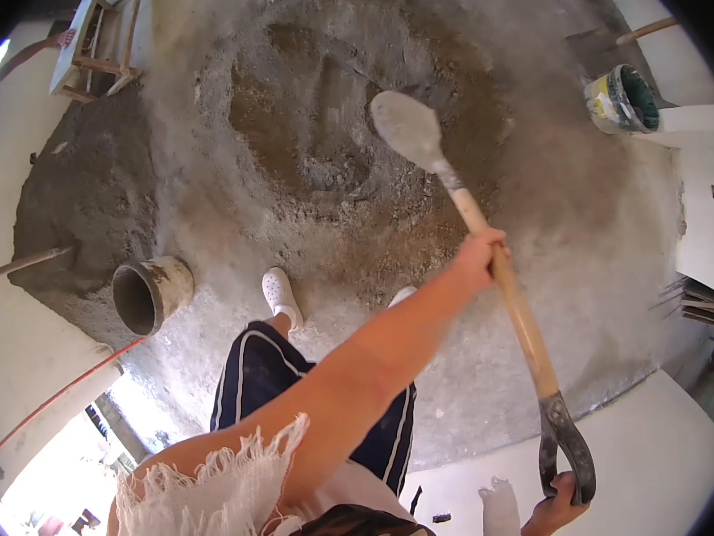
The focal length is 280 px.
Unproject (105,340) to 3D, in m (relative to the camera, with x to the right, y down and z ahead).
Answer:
(-1.751, 0.466, 1.247)

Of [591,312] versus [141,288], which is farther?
[591,312]

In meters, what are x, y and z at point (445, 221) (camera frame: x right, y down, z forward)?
(0.307, -0.162, 0.910)

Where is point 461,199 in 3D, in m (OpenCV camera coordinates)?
(0.200, -0.132, 0.489)

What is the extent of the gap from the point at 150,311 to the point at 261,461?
1007 millimetres

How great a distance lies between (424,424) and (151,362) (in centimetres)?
167.7

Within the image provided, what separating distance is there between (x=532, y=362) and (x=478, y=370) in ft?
3.095

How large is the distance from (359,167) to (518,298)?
68.8cm

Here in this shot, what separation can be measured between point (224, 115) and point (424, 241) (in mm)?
854

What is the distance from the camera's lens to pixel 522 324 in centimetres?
35.0

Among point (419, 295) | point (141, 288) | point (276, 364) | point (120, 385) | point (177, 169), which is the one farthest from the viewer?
point (120, 385)

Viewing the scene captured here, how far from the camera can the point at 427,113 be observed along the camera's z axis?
584mm

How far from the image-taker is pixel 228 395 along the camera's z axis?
48.8 centimetres

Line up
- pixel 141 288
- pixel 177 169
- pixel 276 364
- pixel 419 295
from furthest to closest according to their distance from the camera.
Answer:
pixel 177 169 → pixel 141 288 → pixel 276 364 → pixel 419 295

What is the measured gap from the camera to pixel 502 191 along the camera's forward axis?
0.945 metres

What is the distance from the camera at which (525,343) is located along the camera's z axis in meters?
0.335

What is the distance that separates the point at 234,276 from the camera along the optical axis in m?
1.101

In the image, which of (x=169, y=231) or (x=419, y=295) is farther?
(x=169, y=231)

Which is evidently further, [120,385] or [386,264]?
[120,385]

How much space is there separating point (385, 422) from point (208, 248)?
1.008m

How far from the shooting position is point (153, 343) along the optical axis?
125.1 cm

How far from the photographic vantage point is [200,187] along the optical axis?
101.5 centimetres

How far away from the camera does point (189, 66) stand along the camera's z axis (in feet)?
2.826
